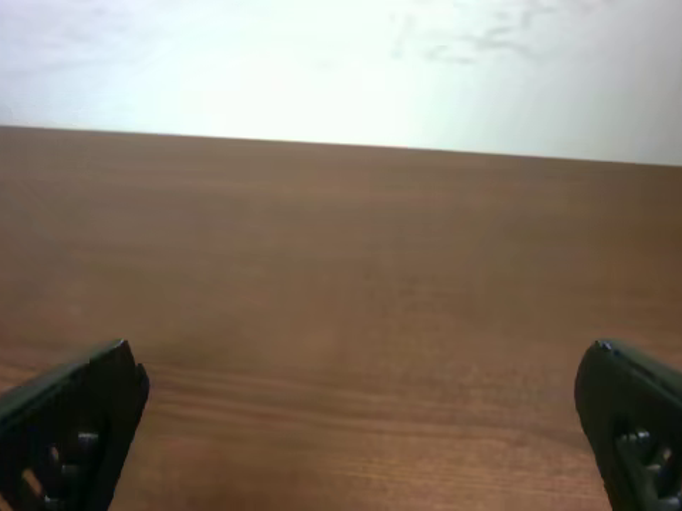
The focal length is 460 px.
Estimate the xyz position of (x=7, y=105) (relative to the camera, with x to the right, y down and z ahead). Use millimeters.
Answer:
(-447, -202, 630)

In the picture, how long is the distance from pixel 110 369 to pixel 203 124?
0.58 meters

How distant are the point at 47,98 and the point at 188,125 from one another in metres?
0.19

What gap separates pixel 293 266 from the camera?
0.40m

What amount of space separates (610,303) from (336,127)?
384mm

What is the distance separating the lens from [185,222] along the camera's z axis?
45.7cm

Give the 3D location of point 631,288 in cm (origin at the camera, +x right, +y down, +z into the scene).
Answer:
(24.6, 2.8, 37.9)

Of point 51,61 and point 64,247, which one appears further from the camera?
point 51,61

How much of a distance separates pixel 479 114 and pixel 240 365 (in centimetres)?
43.1

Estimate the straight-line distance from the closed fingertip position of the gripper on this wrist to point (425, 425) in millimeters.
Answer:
199

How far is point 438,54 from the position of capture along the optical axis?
0.53 meters

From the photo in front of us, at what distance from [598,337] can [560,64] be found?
347mm

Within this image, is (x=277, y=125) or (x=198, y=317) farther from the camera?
(x=277, y=125)

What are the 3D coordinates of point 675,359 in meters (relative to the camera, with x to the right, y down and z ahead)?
(0.238, 0.074, 0.316)

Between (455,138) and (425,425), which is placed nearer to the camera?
(425,425)

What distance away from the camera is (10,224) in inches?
17.71

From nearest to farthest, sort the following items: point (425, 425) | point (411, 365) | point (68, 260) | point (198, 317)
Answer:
point (425, 425), point (411, 365), point (198, 317), point (68, 260)

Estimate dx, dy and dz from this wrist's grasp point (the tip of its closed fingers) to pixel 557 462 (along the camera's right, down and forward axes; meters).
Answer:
(0.120, 0.083, 0.161)

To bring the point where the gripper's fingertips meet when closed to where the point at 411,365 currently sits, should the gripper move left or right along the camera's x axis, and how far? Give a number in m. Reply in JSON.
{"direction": "right", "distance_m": 0.045}

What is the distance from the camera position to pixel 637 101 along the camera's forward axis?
0.54 metres

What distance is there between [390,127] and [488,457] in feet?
1.43

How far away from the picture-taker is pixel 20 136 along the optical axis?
0.62 m

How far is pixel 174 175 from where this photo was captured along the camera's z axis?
53.6 cm

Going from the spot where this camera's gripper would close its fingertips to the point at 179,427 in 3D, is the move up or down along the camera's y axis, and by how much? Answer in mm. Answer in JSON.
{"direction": "down", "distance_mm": 67}

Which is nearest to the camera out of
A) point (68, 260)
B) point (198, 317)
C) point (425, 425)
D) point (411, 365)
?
point (425, 425)

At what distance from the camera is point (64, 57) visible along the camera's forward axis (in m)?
0.58

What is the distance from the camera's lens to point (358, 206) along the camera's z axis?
0.48 metres
